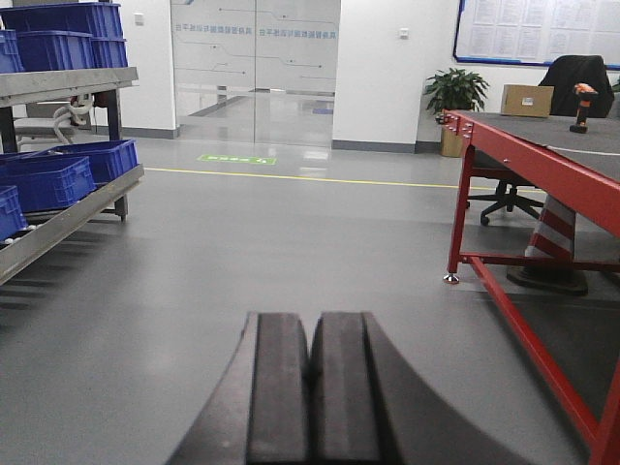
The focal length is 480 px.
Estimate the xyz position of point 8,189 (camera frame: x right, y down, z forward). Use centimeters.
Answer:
(-108.7, -10.6, 173.8)

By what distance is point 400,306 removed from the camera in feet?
6.781

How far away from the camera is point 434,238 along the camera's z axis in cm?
285.9

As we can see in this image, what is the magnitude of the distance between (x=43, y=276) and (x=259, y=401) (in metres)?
2.413

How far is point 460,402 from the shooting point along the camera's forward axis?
1.503 m

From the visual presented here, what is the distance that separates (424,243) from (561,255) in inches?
28.45

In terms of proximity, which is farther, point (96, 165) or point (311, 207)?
point (311, 207)

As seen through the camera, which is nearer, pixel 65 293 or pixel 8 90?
pixel 8 90

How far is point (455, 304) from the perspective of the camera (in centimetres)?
210.9

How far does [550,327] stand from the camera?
6.458ft

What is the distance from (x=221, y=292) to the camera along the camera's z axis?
2.110 metres

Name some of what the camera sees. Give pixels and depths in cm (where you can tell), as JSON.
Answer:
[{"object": "package", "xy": [525, 100], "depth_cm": 242.6}, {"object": "office chair", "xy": [504, 194], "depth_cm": 331.0}, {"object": "potted plant", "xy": [455, 92]}, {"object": "scanner gun", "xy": [581, 106], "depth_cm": 189.2}, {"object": "metal rack", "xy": [68, 218], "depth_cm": 194.4}, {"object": "table", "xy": [533, 165], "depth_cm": 147.2}]

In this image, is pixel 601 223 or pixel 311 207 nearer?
pixel 601 223

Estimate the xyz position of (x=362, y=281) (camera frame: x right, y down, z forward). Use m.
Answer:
(0.244, 0.298, 2.270)

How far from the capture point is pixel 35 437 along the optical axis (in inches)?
50.84

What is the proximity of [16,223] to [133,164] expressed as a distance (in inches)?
37.47

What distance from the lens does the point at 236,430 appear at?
0.261 ft

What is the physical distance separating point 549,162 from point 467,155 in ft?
2.737
